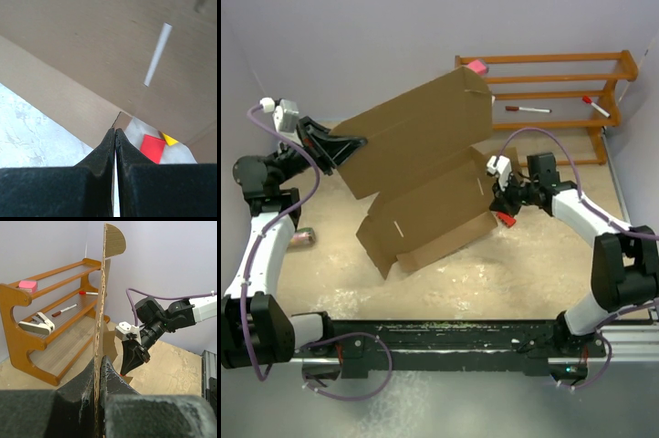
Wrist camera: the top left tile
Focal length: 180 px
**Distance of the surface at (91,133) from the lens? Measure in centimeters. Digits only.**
23.8

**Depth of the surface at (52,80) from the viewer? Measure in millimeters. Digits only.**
245

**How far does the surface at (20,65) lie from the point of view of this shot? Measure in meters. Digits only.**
0.253

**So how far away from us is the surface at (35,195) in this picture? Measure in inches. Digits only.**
1.2

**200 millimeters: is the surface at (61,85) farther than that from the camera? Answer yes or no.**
yes

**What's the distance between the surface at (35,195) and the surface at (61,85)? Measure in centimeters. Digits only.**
22.3

